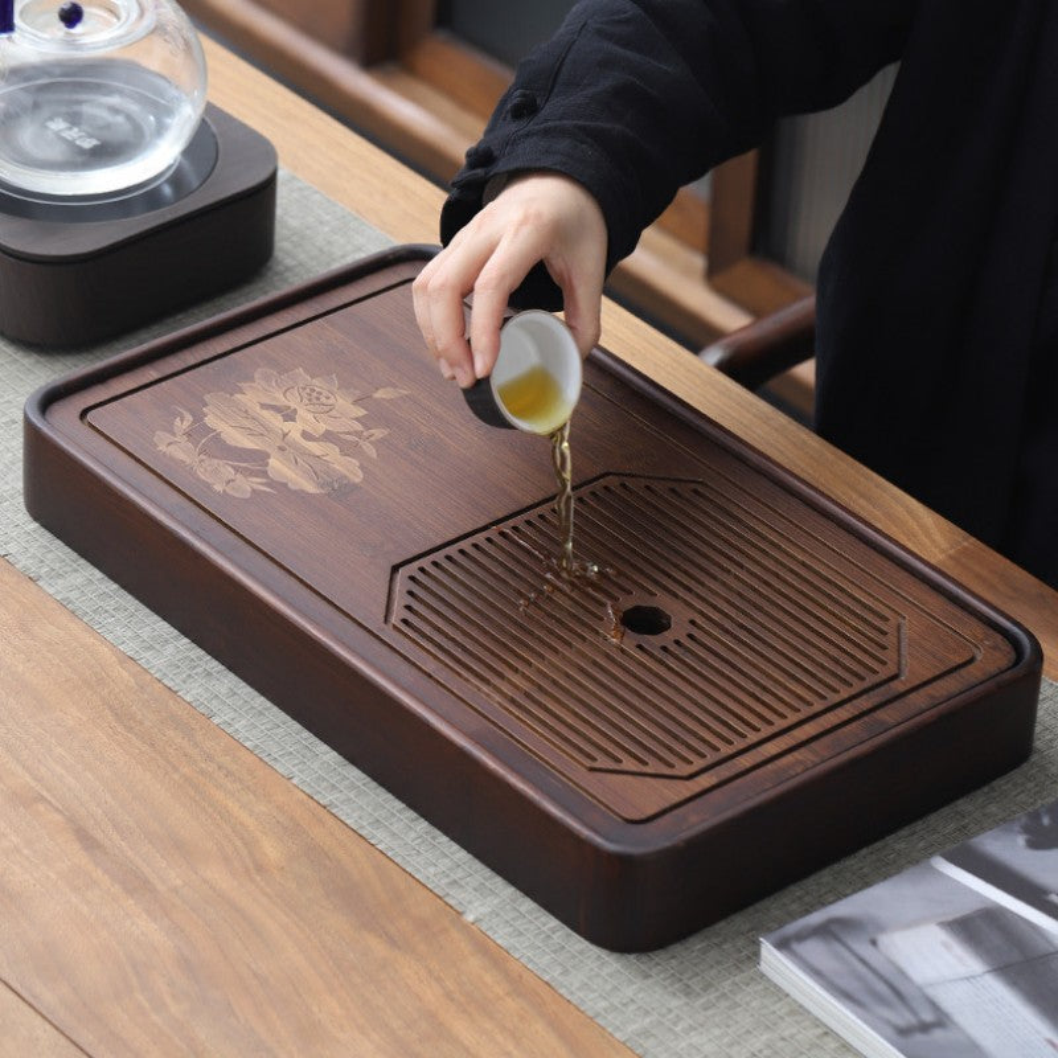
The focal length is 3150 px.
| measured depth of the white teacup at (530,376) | 136.2 centimeters |
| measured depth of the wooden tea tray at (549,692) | 126.9 centimeters |
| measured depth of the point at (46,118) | 154.4 centimeters |
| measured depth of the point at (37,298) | 149.8 centimeters |
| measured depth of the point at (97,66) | 156.9 centimeters |
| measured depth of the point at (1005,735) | 130.3 centimeters |
